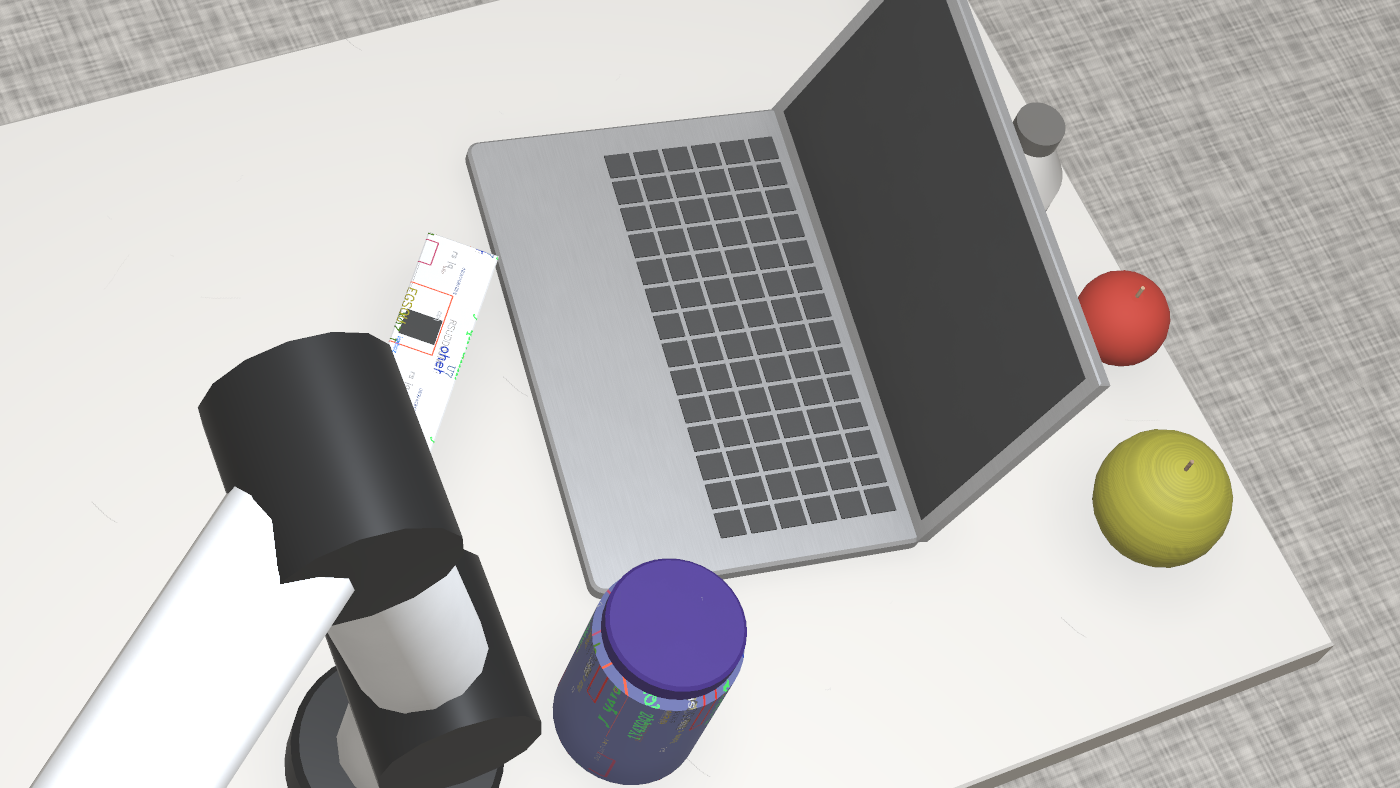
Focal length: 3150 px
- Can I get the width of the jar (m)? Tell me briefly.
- Best guess: 0.08m.
